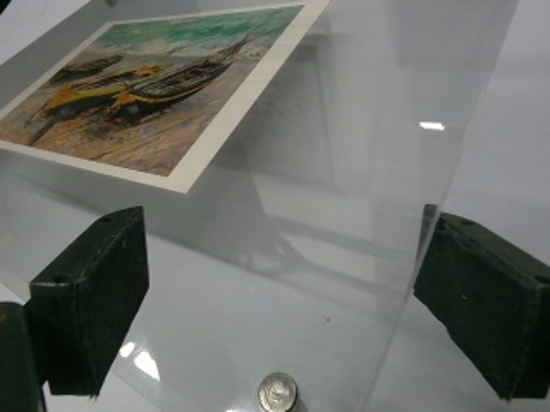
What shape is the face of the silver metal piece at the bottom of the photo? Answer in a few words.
Round, like a disc

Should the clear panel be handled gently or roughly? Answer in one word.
Gently

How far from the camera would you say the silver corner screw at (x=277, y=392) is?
Roughly 5 inches from the viewpoint.

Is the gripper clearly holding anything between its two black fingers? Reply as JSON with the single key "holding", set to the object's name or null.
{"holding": null}

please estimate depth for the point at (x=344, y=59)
Close to 7 inches.

